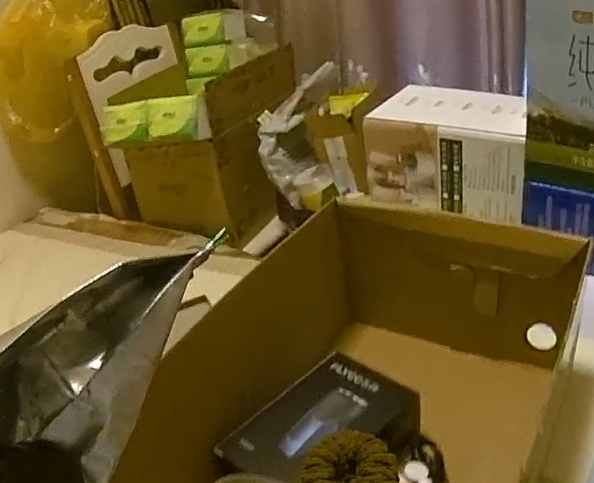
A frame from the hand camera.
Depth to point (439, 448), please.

41.5cm.

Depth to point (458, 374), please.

47.7cm.

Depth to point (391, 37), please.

171.8cm.

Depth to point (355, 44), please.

177.6cm.

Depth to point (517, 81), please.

149.2cm.

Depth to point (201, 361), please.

37.8cm.

